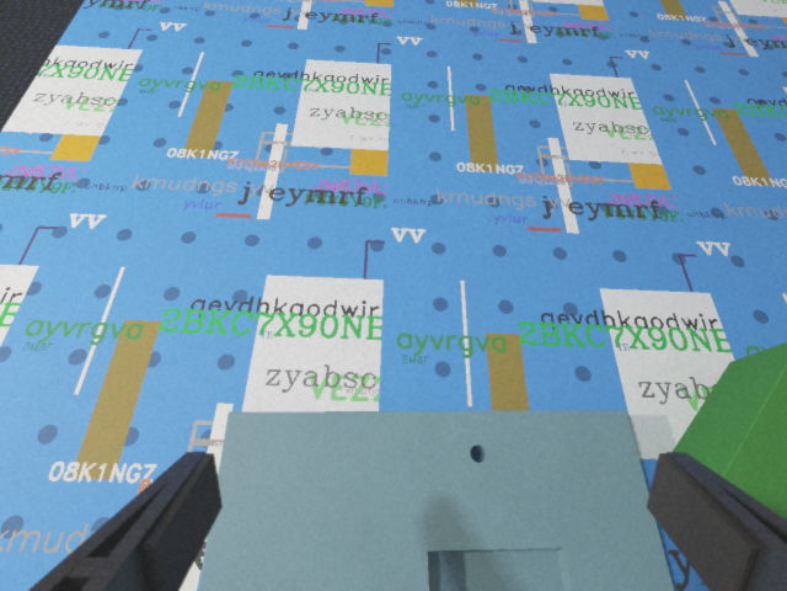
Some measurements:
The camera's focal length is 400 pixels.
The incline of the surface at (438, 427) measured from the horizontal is 0 deg.
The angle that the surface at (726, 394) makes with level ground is 90 deg.
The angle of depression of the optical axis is 64 deg.
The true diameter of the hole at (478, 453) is 0.3 inches.
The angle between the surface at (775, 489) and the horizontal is 0 deg.
